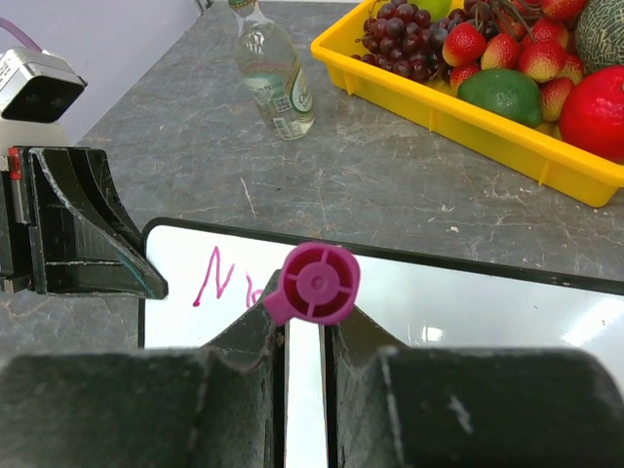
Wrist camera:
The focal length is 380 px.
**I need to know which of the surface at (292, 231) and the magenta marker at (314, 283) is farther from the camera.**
surface at (292, 231)

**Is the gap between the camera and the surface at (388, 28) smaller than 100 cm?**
yes

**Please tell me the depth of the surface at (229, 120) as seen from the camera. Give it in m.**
0.536

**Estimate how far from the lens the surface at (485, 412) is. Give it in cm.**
3.1

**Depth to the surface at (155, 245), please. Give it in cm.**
25.8

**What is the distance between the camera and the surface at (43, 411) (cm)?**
3.1

